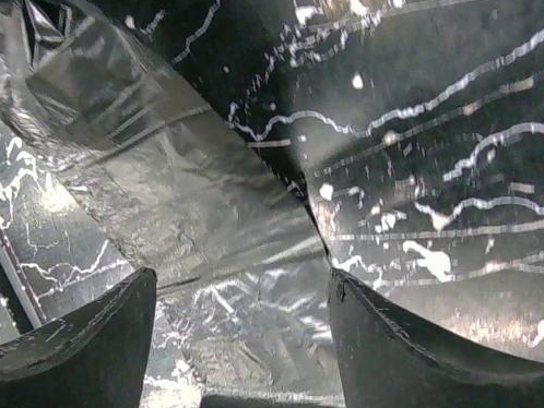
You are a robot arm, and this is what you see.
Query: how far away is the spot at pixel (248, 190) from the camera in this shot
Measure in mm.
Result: 214 mm.
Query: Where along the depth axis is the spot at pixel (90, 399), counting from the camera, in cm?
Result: 8.2 cm.
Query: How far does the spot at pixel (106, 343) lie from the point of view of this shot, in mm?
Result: 92 mm.
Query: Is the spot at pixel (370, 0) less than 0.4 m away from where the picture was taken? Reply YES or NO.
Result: YES.
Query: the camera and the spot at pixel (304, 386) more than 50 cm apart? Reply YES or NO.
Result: NO.
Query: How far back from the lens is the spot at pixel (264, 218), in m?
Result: 0.214 m.
